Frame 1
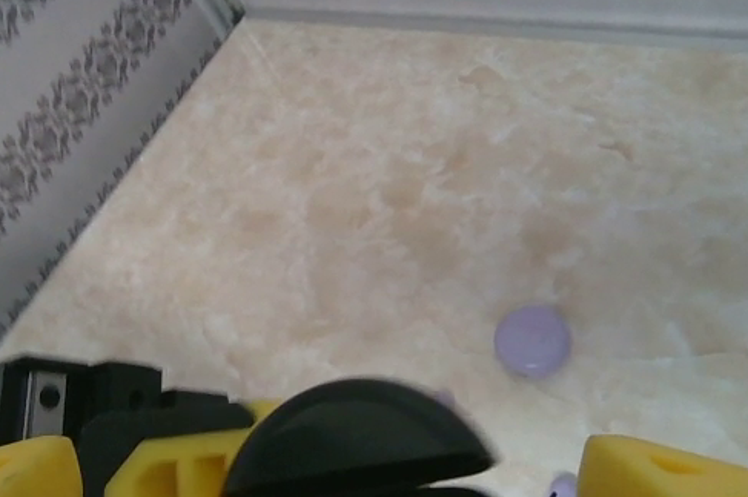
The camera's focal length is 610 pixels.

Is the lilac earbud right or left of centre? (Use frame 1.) right
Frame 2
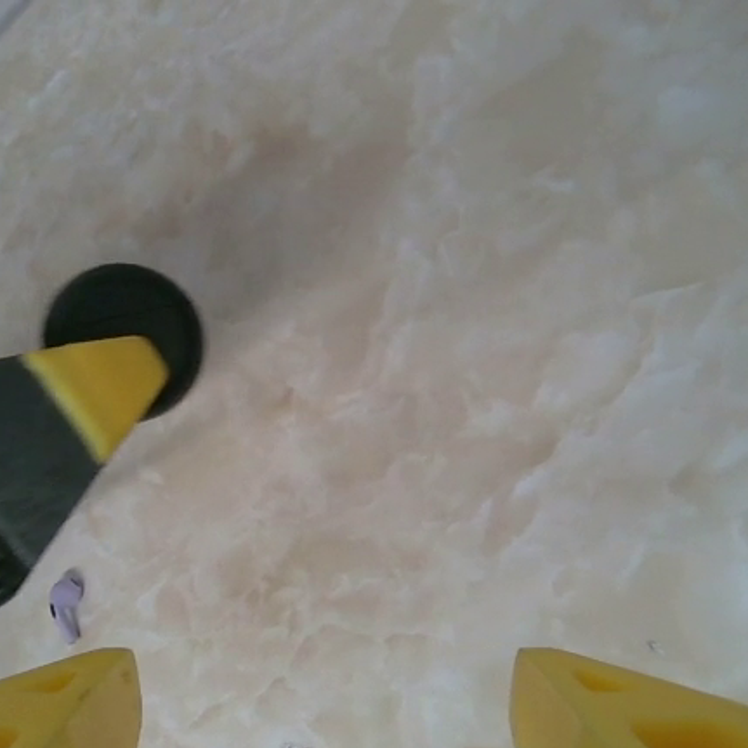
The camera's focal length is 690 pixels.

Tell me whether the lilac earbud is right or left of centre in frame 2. left
